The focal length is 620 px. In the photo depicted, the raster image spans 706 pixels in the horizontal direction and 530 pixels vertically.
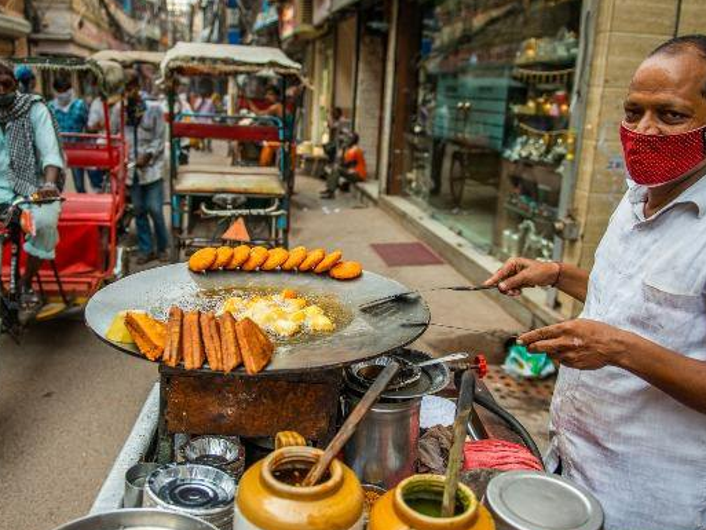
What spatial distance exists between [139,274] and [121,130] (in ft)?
17.3

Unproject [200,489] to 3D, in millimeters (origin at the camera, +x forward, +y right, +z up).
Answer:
(2001, -485, -714)

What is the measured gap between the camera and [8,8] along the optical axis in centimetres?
1895

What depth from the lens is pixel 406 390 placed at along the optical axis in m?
2.26

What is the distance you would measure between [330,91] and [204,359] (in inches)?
701

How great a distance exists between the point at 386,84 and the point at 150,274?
9823 mm

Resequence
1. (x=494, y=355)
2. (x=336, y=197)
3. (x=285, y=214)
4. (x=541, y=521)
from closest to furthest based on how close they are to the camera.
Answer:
(x=541, y=521)
(x=494, y=355)
(x=285, y=214)
(x=336, y=197)

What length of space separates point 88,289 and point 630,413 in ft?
16.9

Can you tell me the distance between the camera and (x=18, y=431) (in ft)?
14.2

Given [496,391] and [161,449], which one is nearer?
[161,449]

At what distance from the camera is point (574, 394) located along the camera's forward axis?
203 cm

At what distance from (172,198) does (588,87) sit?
15.5 feet

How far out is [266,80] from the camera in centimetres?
1735

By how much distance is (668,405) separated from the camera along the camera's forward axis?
5.90 ft

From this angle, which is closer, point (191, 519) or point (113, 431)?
point (191, 519)

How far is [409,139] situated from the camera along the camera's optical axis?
11630 mm

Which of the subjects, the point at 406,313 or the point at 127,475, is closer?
the point at 127,475

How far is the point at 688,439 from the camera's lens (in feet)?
5.88

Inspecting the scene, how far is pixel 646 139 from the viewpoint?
1747 mm

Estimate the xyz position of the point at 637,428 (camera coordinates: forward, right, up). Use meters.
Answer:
(1.85, 0.86, -0.49)

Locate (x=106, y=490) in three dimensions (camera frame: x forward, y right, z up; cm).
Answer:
(229, -89, -82)

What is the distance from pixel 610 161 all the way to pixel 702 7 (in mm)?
1310

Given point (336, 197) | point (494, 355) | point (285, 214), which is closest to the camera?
point (494, 355)
